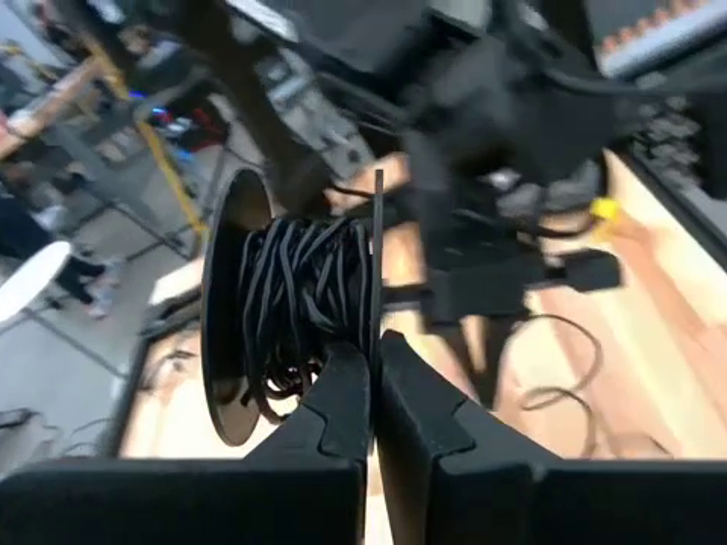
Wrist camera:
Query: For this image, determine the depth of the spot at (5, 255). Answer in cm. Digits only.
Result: 239.1
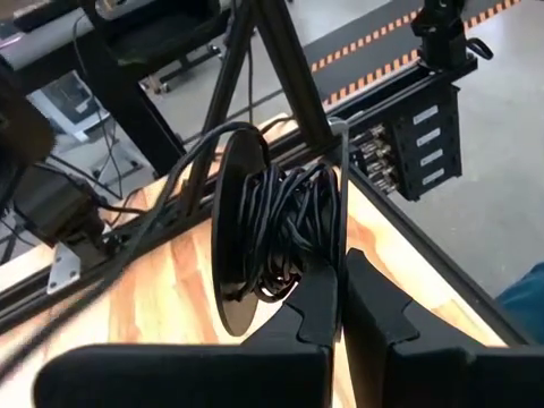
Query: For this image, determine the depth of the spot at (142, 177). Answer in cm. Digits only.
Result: 225.1
